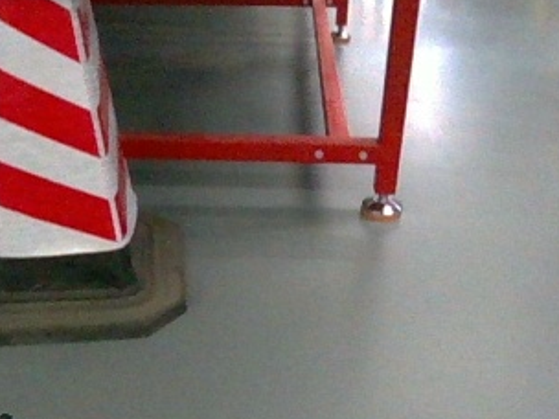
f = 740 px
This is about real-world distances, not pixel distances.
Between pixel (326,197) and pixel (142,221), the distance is 0.40 metres.
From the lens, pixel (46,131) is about 1.00 metres away.
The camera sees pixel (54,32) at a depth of 0.96 metres.
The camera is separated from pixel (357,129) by 1.85 metres.
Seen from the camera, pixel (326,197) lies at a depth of 1.49 metres.
